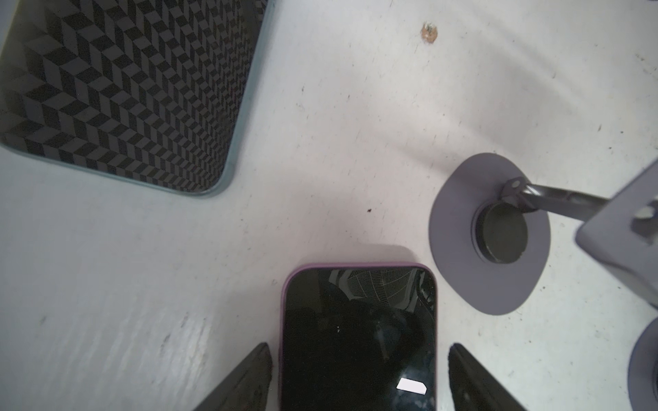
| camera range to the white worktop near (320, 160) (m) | 0.115 |
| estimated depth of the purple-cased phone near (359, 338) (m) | 0.104 |
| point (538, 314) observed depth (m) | 0.151 |
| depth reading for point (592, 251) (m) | 0.072 |
